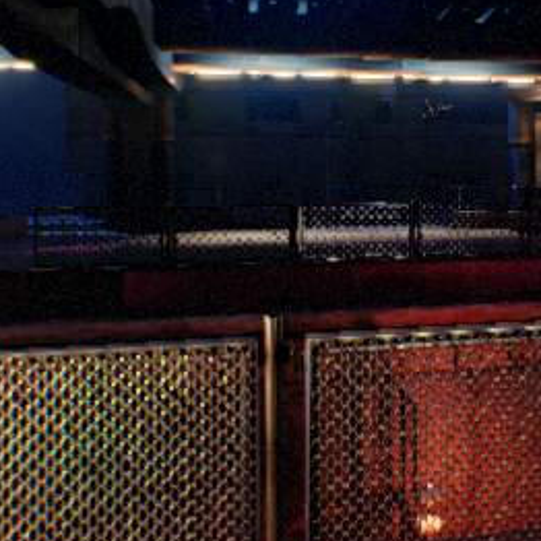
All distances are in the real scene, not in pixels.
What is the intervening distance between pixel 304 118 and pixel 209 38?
71.2 feet

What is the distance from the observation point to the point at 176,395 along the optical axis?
45.7ft

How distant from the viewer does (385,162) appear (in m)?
46.9

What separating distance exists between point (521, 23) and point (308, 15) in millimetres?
8565

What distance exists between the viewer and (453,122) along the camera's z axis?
4555 cm

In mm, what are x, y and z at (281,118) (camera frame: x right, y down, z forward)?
(960, -10918, 45950)

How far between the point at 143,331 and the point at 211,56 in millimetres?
19180

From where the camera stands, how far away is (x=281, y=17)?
24.0m

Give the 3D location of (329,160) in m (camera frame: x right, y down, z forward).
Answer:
(4.30, -8.03, 45.92)

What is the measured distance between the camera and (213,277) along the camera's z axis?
1378 cm

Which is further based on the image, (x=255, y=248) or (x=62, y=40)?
(x=255, y=248)

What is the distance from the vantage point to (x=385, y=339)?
9.20ft

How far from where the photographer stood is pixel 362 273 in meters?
13.8

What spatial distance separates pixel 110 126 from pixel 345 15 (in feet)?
49.6

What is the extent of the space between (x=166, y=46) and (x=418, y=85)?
25.2 metres

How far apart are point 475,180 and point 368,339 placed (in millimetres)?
48891

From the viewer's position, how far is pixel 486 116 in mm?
46049

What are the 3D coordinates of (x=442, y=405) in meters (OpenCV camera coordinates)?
(3.73, 2.77, 14.13)

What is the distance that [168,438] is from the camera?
14.1m
